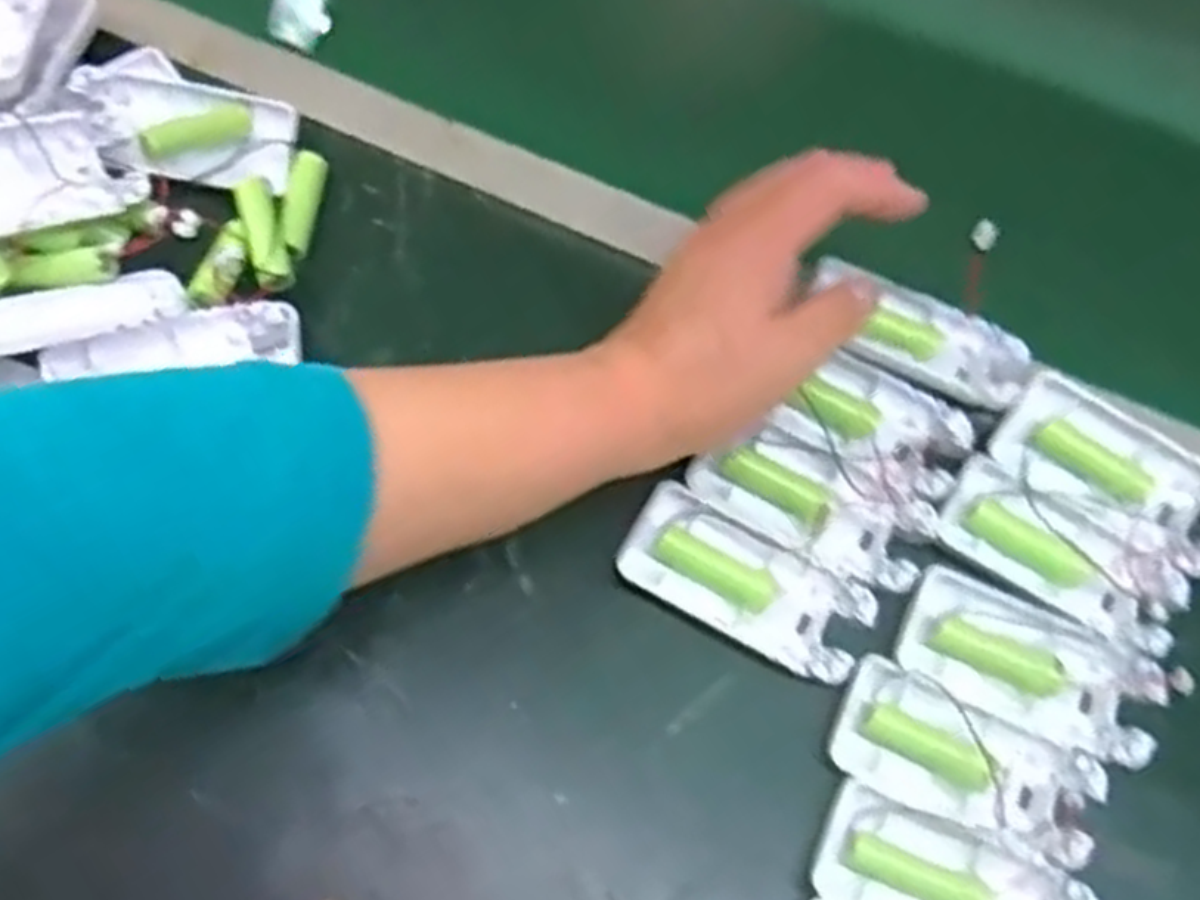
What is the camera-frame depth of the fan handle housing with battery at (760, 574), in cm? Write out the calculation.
Edge pixels: (628, 533), (854, 662)
True size across the view ~ 10.1 cm
Size in the image = sqrt((854 - 628)**2 + (662 - 533)**2) = 260 px
Focal length ~ 1100 px
Distance = focal length * true size / size in the image = 1100 * 10.1 / 260 = 42.7 cm
